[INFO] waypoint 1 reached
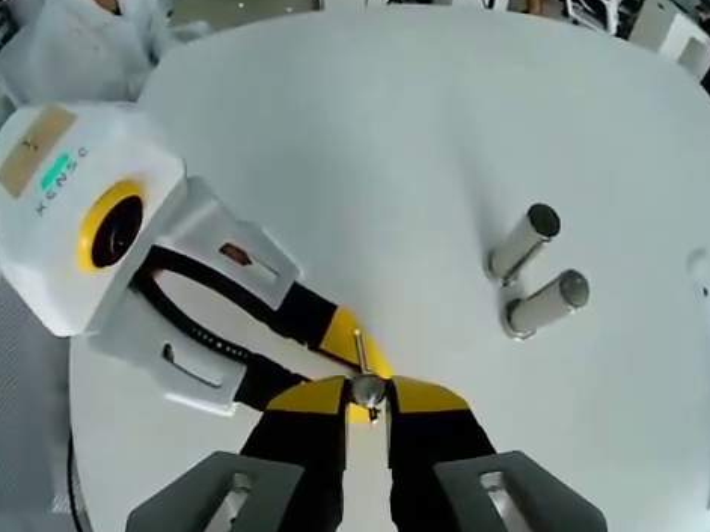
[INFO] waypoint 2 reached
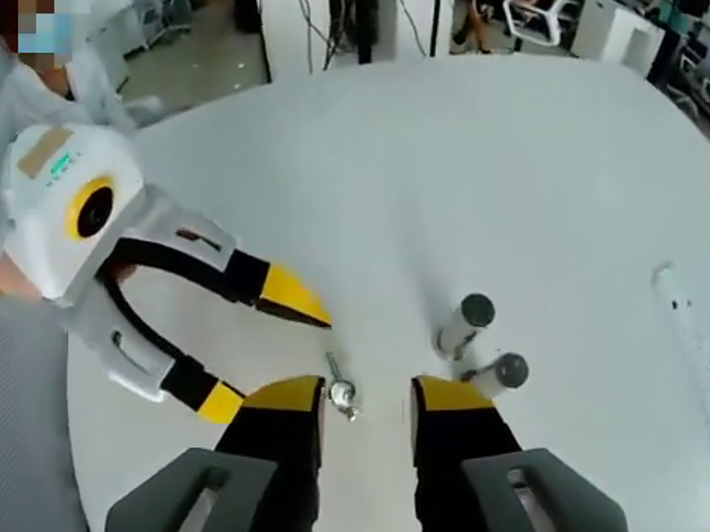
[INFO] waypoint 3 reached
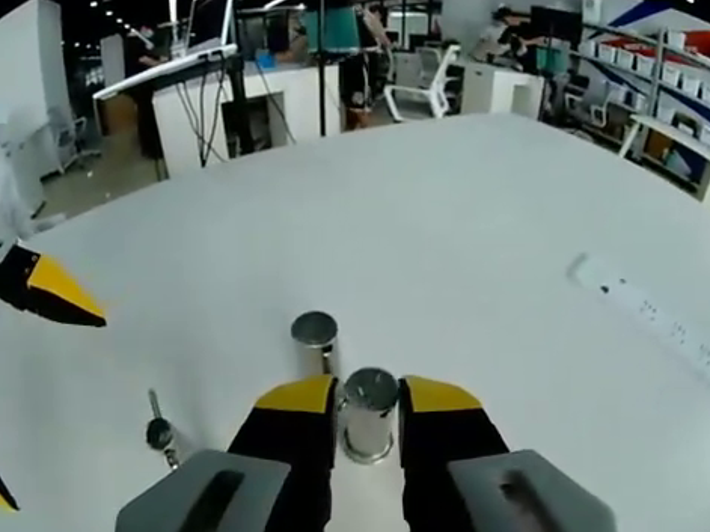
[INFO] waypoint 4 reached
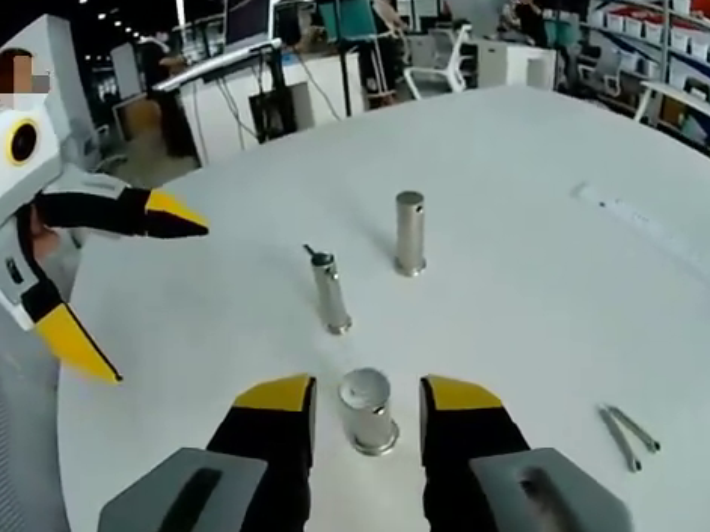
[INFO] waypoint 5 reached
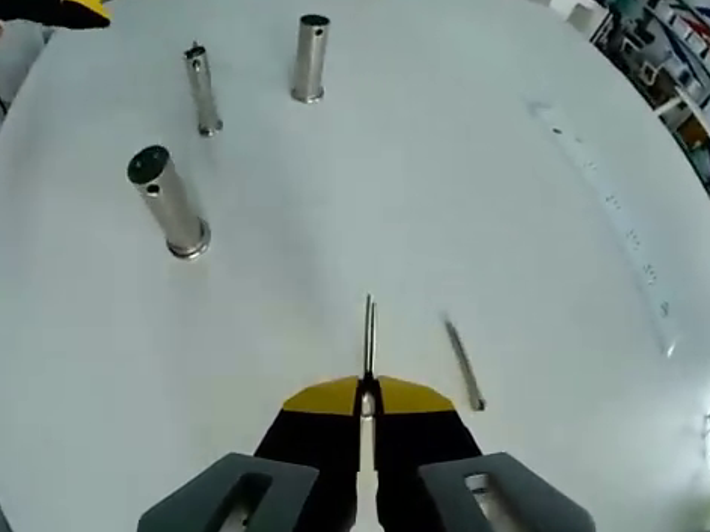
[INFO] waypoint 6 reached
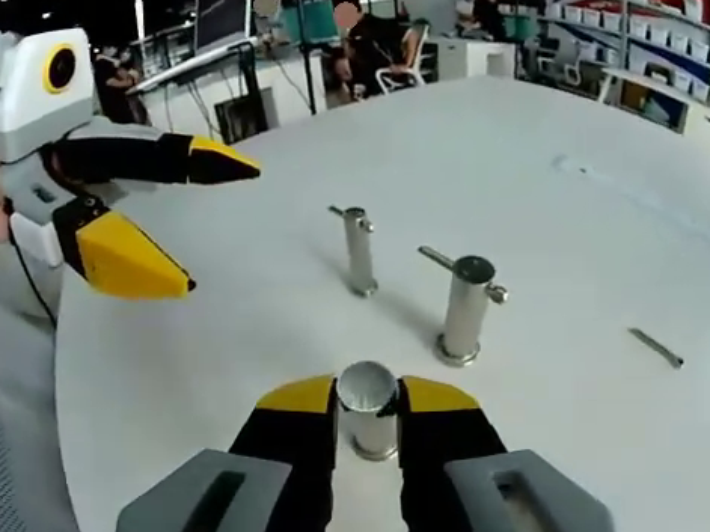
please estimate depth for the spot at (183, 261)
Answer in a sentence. It's roughly 10.4 in from the lens.
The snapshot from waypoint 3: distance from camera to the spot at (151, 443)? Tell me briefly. 3.3 in, roughly.
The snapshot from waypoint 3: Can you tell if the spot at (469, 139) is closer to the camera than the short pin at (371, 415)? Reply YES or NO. NO
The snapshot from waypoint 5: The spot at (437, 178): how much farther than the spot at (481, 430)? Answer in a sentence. Depth difference is 2.2 in.
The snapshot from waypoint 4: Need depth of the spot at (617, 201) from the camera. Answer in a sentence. It's 11.4 in away.
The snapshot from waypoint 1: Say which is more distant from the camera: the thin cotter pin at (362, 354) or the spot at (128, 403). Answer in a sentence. The spot at (128, 403) is further away.
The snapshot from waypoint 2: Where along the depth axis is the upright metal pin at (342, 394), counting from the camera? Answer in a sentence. It's about 5.4 in away.
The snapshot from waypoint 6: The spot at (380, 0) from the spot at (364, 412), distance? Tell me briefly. Looks like 218.9 in.
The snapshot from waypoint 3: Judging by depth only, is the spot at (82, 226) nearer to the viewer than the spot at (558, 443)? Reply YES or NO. NO
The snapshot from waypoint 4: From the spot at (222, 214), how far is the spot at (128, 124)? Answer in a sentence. I'd say 171.5 in.
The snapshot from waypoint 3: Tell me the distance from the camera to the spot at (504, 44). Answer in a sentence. The spot at (504, 44) sits about 123.6 in away.
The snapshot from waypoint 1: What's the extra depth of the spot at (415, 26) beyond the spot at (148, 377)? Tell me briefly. Close to 5.4 in.
